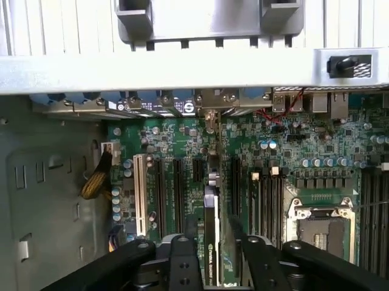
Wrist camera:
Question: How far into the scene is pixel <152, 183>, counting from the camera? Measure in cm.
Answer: about 26.0 centimetres

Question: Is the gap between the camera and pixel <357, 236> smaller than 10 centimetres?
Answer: no

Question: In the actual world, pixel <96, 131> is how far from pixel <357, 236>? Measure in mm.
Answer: about 306 millimetres

